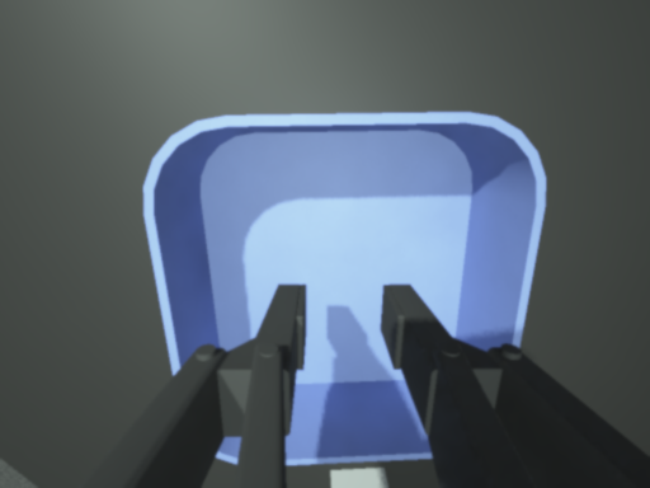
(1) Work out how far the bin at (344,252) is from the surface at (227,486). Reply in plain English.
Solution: The bin at (344,252) and the surface at (227,486) are 183 mm apart.
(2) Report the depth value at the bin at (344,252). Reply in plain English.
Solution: From the viewpoint of this photo, the bin at (344,252) is 170 mm away.
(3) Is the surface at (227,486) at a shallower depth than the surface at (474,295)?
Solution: no
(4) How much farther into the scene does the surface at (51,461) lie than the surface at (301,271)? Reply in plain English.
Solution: Depth-wise, the surface at (51,461) exceeds the surface at (301,271) by 34 mm.
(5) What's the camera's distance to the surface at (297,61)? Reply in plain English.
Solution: The surface at (297,61) has a depth from the camera of 146 mm.
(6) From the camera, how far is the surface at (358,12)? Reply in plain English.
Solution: The z-distance from the camera to the surface at (358,12) is 141 mm.
